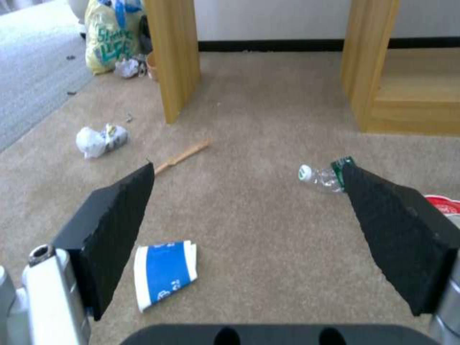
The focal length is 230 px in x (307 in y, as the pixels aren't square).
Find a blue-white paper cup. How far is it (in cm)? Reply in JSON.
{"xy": [165, 273], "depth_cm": 45.7}
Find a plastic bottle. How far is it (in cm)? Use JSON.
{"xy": [318, 176], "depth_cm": 61.3}
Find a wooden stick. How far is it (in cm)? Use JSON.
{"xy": [185, 155], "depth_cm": 71.9}
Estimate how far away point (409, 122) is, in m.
0.69
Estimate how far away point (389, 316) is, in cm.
40.0
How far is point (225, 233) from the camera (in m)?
0.54
